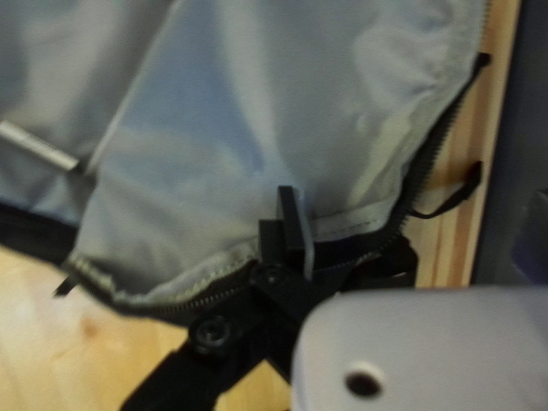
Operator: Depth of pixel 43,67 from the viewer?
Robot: 219 millimeters
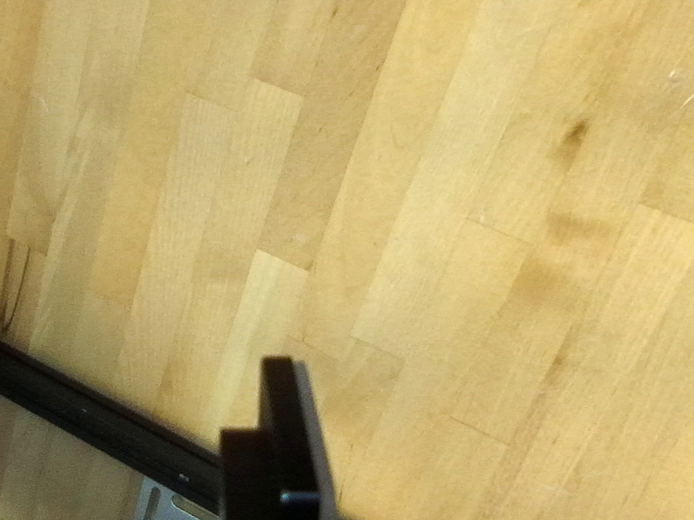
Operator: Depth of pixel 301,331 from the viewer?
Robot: 427 millimeters
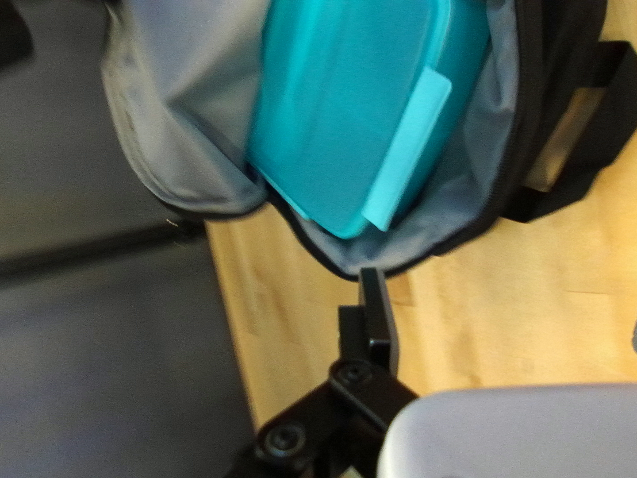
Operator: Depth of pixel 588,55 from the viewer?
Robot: 272 millimeters
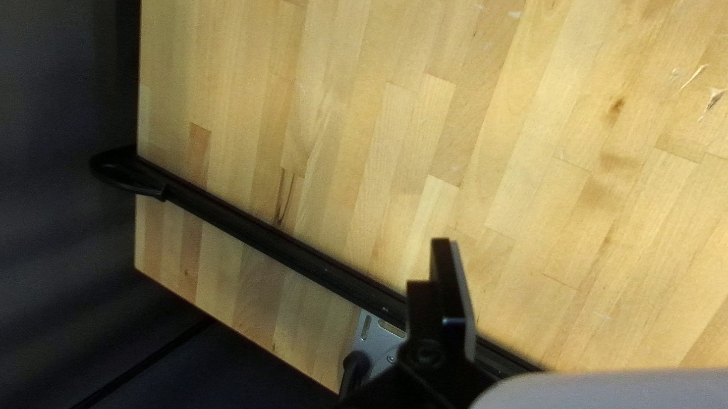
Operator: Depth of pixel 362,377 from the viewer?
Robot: 506 millimeters
